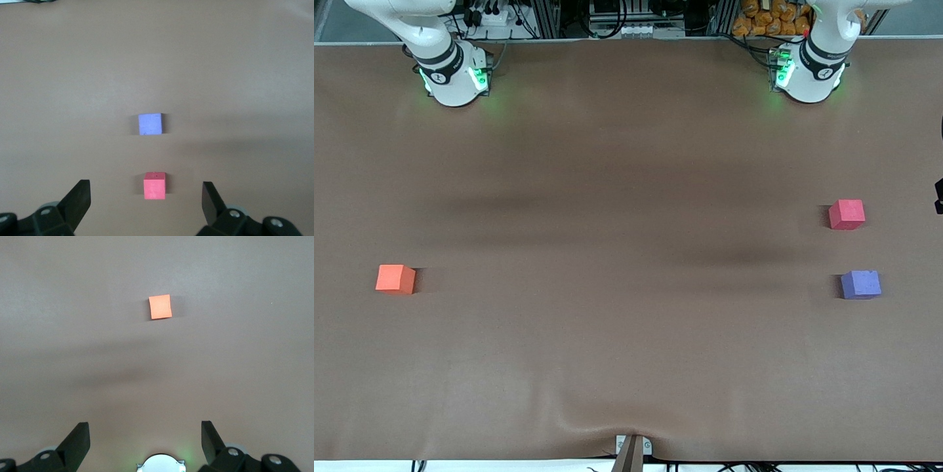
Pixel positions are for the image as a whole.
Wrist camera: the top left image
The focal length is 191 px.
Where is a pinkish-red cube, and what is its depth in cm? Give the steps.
Position in the image: (154, 185)
Opposite edges: (154, 172), (154, 199)
Apparent size = 199 - 172 = 27 px
Physical size: about 7.9 cm
Depth = focal length * physical size / apparent size = 191 * 7.9 / 27 = 55.9 cm
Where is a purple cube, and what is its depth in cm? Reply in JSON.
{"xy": [150, 123], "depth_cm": 52.7}
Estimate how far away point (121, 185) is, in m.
0.610
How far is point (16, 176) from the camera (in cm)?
62.6
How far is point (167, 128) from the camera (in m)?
0.589
